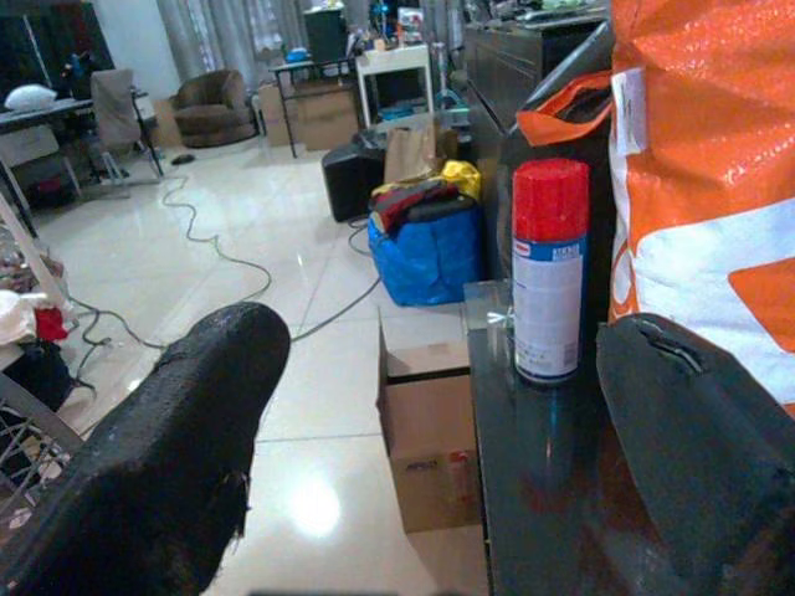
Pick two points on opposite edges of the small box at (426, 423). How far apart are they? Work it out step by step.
True span ≈ 40.6 cm
Edges: (419, 348), (436, 527)
Span in pixels = √((436 - 419)² + (527 - 348)²) = 180 px
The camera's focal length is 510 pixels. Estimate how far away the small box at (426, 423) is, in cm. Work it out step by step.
Depth = focal length × true span / span in pixels = 510 × 40.6 / 180 = 115.0 cm
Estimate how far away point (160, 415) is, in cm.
6.5
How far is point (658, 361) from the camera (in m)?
0.08
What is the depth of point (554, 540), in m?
0.35
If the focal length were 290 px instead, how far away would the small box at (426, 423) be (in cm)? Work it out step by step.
Depth = focal length × true span / span in pixels = 290 × 40.6 / 180 = 65.4 cm
